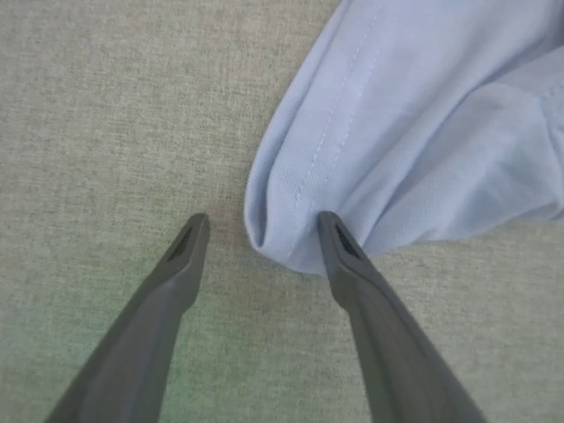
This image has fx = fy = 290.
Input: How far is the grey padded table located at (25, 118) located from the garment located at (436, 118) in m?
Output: 0.148
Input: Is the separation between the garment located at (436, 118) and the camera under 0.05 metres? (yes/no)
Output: No.
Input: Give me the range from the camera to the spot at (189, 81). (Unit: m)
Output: 0.102
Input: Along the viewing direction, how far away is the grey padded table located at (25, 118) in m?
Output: 0.092
